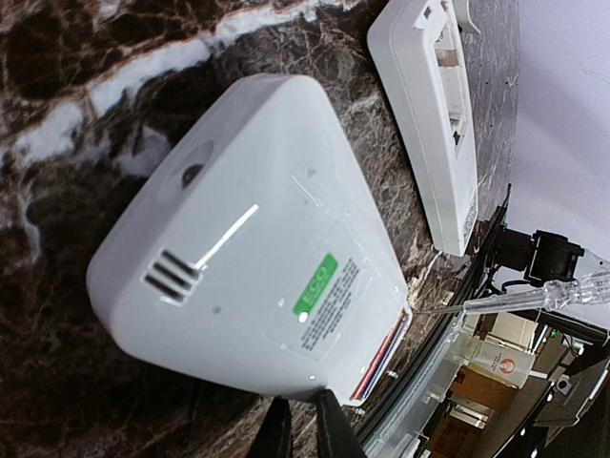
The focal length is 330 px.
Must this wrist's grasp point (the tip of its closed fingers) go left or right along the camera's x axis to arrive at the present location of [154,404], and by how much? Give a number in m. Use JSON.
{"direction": "left", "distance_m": 0.036}

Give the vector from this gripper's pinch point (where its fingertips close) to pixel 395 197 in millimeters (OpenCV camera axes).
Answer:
(38, -67, 38)

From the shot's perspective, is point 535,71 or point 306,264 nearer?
point 306,264

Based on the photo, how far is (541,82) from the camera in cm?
45.3

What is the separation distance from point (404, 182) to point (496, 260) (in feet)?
1.414

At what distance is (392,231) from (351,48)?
0.079 meters

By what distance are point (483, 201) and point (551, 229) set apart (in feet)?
1.444

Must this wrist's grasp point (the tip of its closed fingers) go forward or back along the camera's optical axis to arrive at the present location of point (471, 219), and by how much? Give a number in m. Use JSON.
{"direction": "forward", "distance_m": 0.080}

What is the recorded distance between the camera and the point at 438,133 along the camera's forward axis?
10.2cm

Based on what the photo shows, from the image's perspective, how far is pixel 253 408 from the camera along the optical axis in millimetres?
95

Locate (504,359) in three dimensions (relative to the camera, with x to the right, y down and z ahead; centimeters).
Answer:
(48.6, 30.1, 61.9)

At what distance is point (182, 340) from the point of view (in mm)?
46

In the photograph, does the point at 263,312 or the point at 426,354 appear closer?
the point at 263,312

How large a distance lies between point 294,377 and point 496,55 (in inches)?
13.17

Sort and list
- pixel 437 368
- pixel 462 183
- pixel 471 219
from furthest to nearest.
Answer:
pixel 437 368
pixel 471 219
pixel 462 183

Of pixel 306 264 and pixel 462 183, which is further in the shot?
pixel 462 183

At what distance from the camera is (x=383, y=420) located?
0.810ft

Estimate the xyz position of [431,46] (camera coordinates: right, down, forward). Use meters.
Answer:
(0.038, -0.052, 0.077)

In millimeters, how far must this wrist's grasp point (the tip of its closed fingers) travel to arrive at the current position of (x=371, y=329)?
32

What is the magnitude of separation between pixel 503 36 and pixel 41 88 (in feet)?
1.363

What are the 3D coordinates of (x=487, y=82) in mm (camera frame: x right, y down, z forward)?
(166, -129, 232)

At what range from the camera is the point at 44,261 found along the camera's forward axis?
4.1 centimetres

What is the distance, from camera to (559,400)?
0.628 meters

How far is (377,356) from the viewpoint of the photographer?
12.1cm

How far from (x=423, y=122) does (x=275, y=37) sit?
0.199 ft

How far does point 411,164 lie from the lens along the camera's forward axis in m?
0.135

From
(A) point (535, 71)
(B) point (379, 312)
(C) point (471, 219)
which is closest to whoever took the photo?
(B) point (379, 312)
